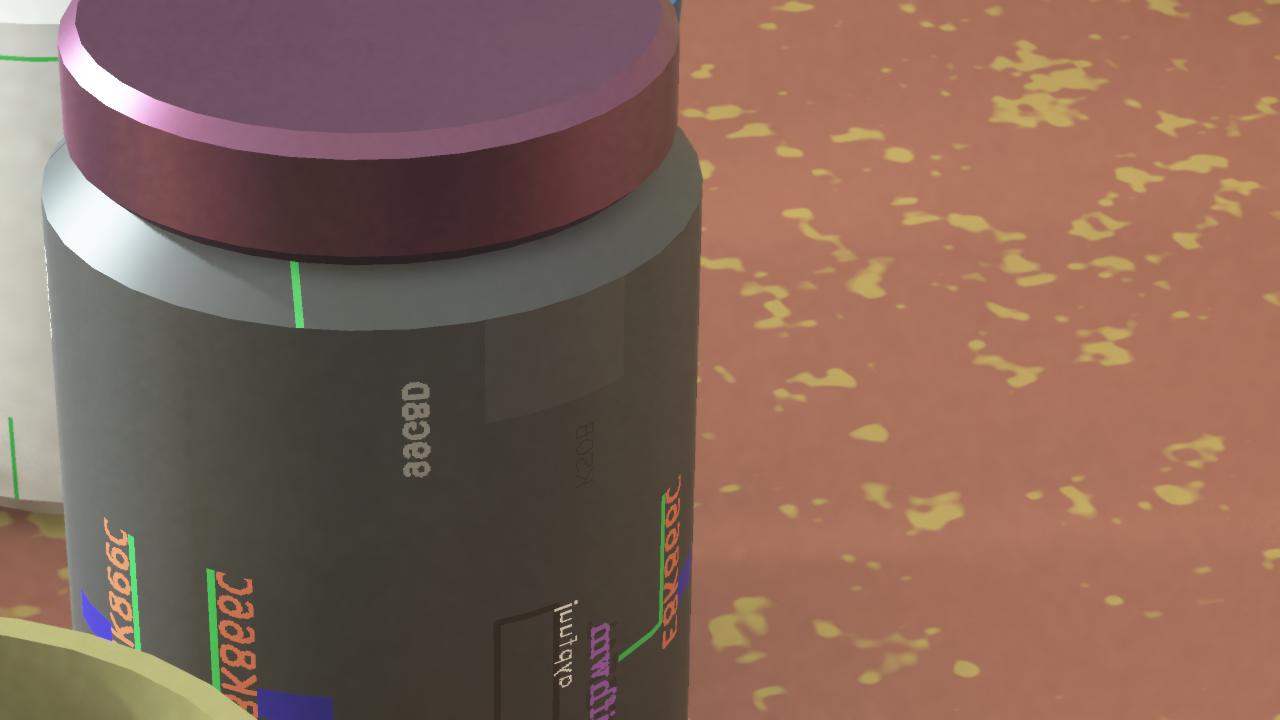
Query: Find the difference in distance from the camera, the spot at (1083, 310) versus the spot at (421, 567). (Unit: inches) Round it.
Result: 10 inches
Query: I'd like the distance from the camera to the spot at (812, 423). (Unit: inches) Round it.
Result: 23 inches
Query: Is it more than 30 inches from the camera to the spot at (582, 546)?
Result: no
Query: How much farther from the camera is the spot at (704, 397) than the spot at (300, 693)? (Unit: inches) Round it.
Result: 8 inches
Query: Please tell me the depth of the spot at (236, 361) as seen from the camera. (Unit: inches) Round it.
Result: 14 inches
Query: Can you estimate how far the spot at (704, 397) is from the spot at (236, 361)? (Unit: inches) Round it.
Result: 9 inches
